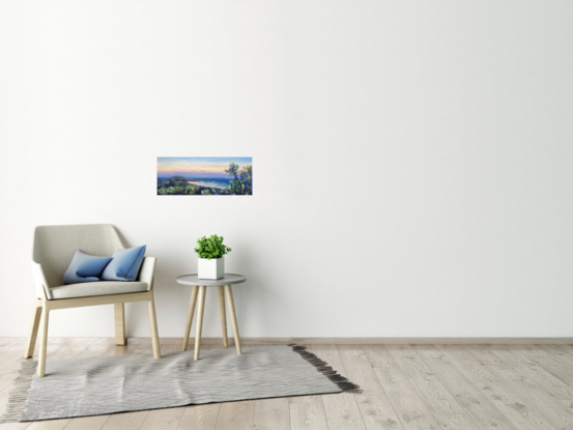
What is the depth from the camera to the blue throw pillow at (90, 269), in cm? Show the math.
Opposite edges: (63, 283), (111, 257)
True size parallel to the image plane ≈ 36.5 cm
Apparent size = √((111 - 63)² + (283 - 257)²) = 55 px
Focal length ≈ 490 px
Depth = focal length × true size / apparent size = 490 × 36.5 / 55 = 325.2 cm
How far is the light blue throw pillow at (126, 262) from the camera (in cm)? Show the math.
Opposite edges: (101, 279), (145, 245)
True size parallel to the image plane ≈ 37.2 cm
Apparent size = √((145 - 101)² + (279 - 245)²) = 56 px
Depth = focal length × true size / apparent size = 490 × 37.2 / 56 = 325.5 cm
